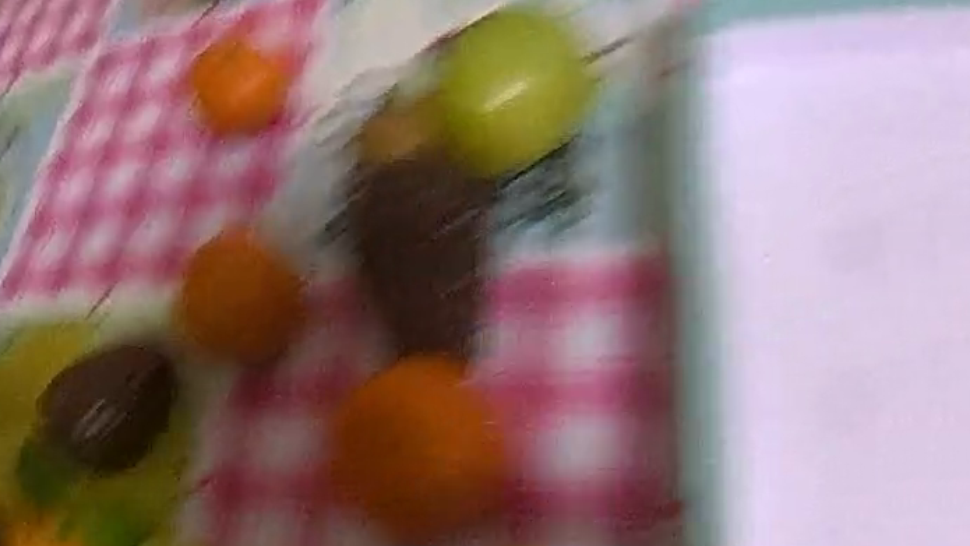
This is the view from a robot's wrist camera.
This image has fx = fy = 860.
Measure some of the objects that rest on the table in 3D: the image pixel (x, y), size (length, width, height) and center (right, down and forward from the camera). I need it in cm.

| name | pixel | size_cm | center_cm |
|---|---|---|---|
| orange fruit | [416, 447] | [3.5, 3.2, 3.0] | [-1.1, 4.1, 17.8] |
| green apple | [512, 85] | [4.2, 3.1, 3.2] | [0.9, -4.4, 22.0] |
| orange fruit | [239, 300] | [3.1, 2.7, 2.7] | [-6.2, 0.9, 21.8] |

